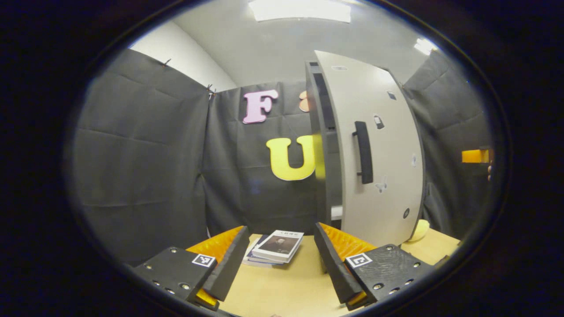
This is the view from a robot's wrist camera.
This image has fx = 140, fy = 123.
In this picture, how far from the camera is the cabinet at pixel (323,145)?
A: 40.2 centimetres
B: 69.7 centimetres
C: 120.7 centimetres
D: 209.0 centimetres
Answer:
A
Which has more distance from the camera: pixel (279,116) or the books at pixel (276,247)?
A: the books at pixel (276,247)
B: pixel (279,116)
Answer:
B
Give me the direct distance from the books at pixel (276,247) to the cabinet at pixel (323,145).
A: 111.6 centimetres
B: 56.8 centimetres
Answer:
B
Which of pixel (288,117) and pixel (371,248) is at the greater distance from the camera?
A: pixel (288,117)
B: pixel (371,248)
Answer:
A
Find the distance between pixel (192,131) and the camera.
A: 88.1 centimetres
B: 9.2 centimetres
C: 41.5 centimetres
D: 19.6 centimetres
Answer:
A
